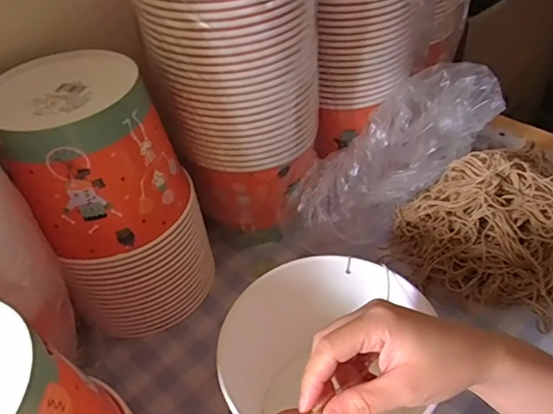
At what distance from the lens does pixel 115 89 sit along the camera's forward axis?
423mm

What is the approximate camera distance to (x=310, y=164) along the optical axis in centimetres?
57.2

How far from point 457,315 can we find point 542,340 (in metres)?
0.088

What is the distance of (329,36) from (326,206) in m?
0.186

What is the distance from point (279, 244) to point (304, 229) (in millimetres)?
68

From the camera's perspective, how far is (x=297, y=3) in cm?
42.1

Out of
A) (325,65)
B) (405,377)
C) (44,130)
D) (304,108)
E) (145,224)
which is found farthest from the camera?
(325,65)

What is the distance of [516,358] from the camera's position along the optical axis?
0.971 feet

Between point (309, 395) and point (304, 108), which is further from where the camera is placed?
point (304, 108)

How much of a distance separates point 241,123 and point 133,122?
10.7cm

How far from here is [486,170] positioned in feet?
1.803

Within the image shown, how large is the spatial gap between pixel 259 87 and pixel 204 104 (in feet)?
0.181

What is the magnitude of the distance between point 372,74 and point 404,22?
0.217 ft

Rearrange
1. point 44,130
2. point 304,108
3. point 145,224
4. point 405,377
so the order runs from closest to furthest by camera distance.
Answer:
point 405,377 < point 44,130 < point 145,224 < point 304,108

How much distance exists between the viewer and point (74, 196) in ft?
1.339

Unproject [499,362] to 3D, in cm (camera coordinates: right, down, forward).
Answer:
(13.5, 9.4, 29.0)

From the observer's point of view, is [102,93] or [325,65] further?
[325,65]

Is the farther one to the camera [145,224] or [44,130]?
[145,224]

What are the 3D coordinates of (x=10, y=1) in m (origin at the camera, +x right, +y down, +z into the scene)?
(-0.235, -0.182, 0.444)

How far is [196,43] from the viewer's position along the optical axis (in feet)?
1.373

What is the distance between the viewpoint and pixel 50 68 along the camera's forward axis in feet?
1.486

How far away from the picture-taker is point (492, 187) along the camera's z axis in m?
0.523

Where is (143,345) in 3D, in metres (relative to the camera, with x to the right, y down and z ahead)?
(-0.142, 0.149, 0.531)
